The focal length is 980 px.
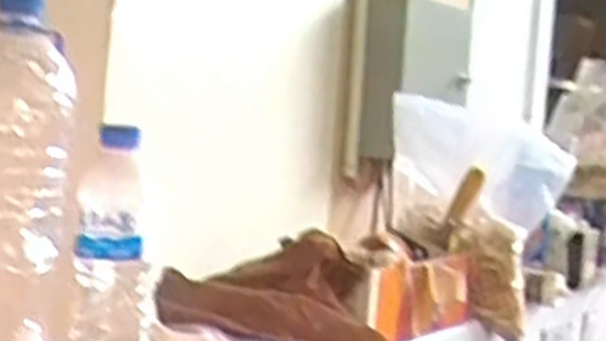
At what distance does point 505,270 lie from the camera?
126.4 cm

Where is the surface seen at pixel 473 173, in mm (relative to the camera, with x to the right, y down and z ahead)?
(215, 4, 1252)

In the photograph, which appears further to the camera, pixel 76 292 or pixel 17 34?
pixel 76 292

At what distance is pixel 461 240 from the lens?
4.033 ft

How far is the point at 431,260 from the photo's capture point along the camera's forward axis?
3.662 feet

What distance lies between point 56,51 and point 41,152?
0.238 ft

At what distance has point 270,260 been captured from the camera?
0.968 meters

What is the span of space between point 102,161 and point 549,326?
935 millimetres

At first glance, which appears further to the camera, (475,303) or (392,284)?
(475,303)

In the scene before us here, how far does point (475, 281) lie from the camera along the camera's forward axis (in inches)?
48.48

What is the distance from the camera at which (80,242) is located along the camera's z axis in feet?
2.479

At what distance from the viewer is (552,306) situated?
1.446 m

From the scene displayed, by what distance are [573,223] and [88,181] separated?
43.20 inches

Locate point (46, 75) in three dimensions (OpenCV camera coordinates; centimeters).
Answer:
(-17.6, -6.6, 66.2)

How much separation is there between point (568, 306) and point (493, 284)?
30.7 centimetres

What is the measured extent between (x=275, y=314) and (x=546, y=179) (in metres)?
0.600

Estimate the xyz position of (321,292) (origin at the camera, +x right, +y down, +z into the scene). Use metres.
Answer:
(0.019, 0.123, 0.977)

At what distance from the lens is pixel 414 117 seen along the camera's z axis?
4.196 ft

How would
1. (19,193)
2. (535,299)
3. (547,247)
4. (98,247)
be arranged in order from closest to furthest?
(19,193), (98,247), (535,299), (547,247)

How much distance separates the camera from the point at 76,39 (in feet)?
8.146

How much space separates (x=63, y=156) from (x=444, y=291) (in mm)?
570

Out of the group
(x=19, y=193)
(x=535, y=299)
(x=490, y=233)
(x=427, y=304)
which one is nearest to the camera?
(x=19, y=193)
